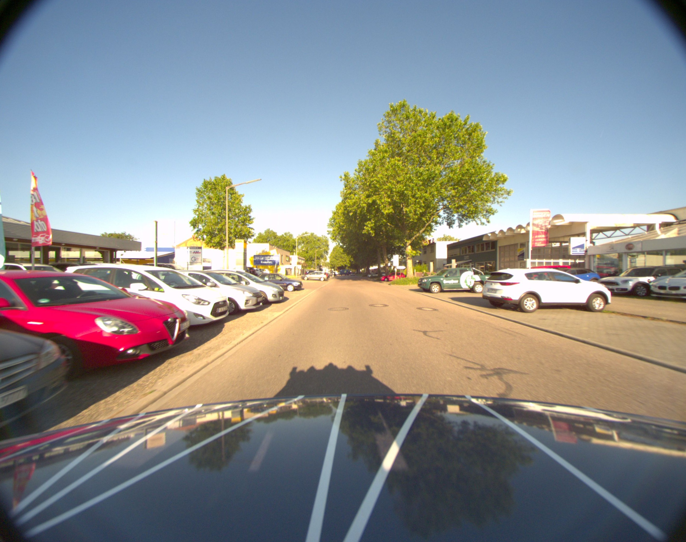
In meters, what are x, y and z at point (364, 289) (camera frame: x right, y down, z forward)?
(1.85, 1.40, 21.76)

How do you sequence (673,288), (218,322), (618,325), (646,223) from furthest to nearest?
(646,223) > (673,288) > (618,325) > (218,322)

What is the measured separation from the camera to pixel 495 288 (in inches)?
376

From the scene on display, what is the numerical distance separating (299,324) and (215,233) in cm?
3212

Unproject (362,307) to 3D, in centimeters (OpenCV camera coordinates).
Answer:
(85, 157, 1122)

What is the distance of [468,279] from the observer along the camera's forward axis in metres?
17.0

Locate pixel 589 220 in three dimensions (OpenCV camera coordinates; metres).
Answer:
(19.75, -4.26, 19.44)

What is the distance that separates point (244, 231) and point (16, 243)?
74.9 feet

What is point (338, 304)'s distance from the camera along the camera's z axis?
1186cm

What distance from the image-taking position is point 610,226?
20.8 m

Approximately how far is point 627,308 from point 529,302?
19.5ft

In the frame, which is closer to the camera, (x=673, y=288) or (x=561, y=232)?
(x=673, y=288)

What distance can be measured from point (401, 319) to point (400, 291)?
12311 mm

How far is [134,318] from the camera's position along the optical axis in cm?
397

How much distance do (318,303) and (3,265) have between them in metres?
12.1

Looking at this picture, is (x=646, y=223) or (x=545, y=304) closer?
(x=545, y=304)

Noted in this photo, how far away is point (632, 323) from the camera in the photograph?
26.4 feet

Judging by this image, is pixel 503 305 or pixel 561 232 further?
pixel 561 232

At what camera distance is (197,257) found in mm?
22814

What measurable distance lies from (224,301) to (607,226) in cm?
2997

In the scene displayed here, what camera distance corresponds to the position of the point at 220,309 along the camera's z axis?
21.3 ft

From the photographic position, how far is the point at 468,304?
12.5 m

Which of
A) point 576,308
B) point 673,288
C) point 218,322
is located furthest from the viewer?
point 673,288
